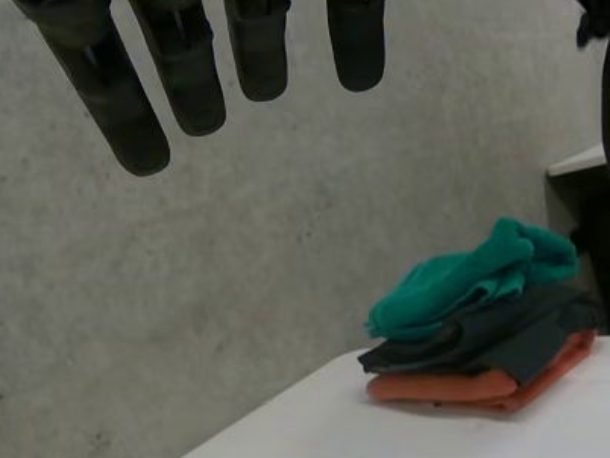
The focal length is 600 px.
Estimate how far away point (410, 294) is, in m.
0.68
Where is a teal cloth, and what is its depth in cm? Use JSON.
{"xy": [522, 255], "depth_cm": 61.1}
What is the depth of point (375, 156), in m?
1.15
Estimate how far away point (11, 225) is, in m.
0.65
